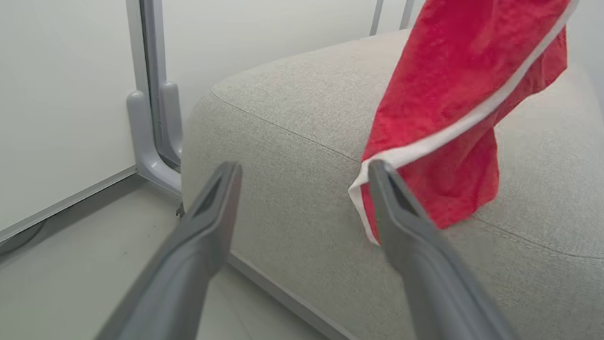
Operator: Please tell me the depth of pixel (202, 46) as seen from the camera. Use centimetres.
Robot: 74.5 centimetres
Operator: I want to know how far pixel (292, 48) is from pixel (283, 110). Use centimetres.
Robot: 67.6 centimetres
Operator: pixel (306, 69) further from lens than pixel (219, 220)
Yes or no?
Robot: yes
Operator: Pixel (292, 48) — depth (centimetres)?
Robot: 102.5 centimetres
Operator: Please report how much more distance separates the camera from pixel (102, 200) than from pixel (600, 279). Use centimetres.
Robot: 47.4 centimetres
